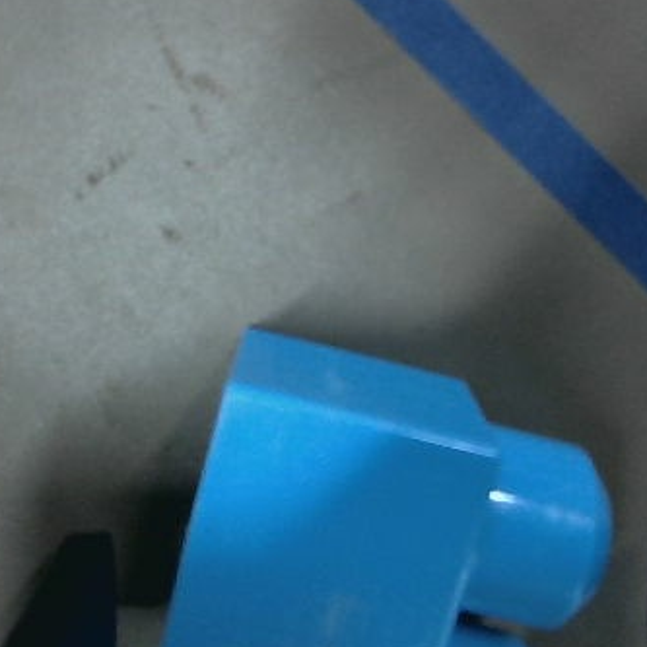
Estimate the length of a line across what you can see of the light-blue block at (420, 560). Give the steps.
True size ~ 5.6 cm
Endpoints: (194, 505), (585, 600)
Size in the image = sqrt((585 - 194)**2 + (600 - 505)**2) = 402 px
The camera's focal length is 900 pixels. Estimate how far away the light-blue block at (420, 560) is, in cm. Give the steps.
Depth = focal length * true size / size in the image = 900 * 5.6 / 402 = 12.5 cm
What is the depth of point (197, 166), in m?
0.143
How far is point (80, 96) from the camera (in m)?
0.142
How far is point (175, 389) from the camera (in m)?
0.148
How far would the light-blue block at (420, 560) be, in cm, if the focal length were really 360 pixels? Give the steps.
Depth = focal length * true size / size in the image = 360 * 5.6 / 402 = 5.0 cm
